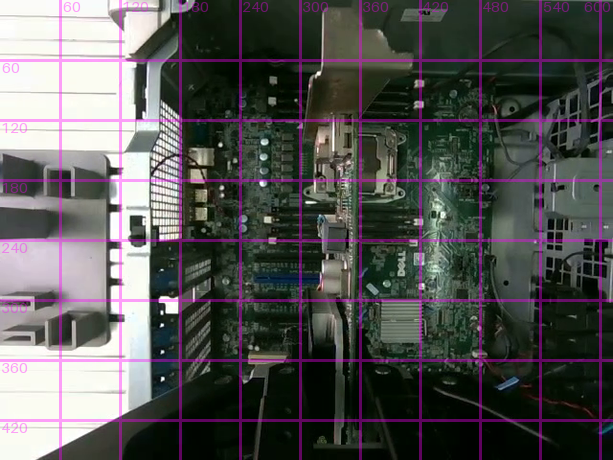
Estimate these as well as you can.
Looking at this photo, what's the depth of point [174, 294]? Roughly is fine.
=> 279 mm
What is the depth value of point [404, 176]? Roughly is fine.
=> 384 mm
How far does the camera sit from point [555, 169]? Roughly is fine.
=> 305 mm
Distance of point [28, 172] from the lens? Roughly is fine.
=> 388 mm
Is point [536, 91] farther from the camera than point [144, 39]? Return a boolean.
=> true
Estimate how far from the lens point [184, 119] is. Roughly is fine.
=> 348 mm
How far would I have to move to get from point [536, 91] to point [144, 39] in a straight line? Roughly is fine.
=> 384 mm
